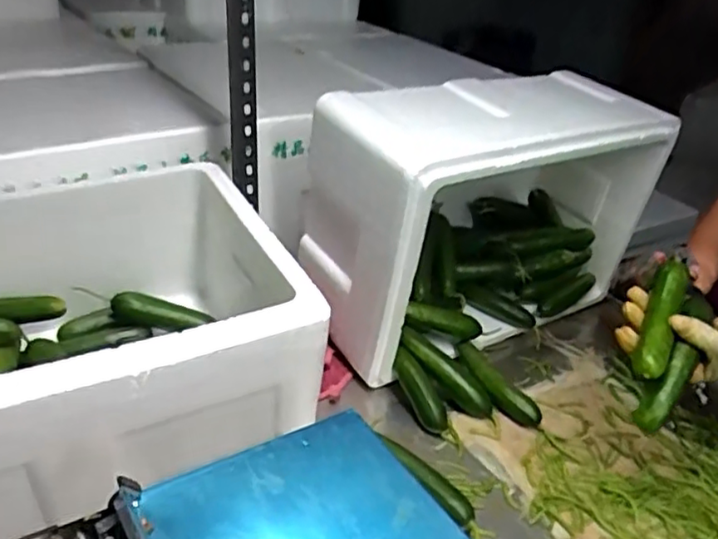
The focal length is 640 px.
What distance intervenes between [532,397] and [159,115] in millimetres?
694

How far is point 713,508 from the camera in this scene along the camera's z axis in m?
0.661

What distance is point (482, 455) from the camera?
69.7 centimetres

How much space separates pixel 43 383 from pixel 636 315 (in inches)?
21.14

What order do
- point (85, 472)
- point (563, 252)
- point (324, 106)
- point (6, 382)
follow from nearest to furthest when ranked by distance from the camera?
point (6, 382) → point (85, 472) → point (324, 106) → point (563, 252)

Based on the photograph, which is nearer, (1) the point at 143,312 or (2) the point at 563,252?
(1) the point at 143,312

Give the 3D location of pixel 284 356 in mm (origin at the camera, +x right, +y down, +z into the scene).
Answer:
(-64, 74, 551)

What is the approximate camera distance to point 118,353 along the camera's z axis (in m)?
0.488

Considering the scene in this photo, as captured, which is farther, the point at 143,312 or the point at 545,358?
the point at 545,358

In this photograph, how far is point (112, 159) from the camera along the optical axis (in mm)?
760

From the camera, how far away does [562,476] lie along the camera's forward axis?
67.7cm

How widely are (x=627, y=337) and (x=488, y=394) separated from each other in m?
0.180

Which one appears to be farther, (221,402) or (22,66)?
(22,66)

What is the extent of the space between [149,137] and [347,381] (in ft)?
1.232

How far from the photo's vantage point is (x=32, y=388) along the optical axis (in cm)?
45.4

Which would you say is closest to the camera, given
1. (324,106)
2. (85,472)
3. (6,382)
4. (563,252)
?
(6,382)

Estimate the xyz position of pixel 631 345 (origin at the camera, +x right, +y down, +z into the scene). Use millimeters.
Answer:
(272, 76, 644)

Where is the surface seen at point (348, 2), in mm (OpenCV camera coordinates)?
(-27, -683, 1649)

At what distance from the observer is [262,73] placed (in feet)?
3.617

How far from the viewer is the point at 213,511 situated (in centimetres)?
41.0

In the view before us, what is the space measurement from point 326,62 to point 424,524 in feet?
3.096

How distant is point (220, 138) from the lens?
31.81 inches

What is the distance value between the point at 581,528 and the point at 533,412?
152mm
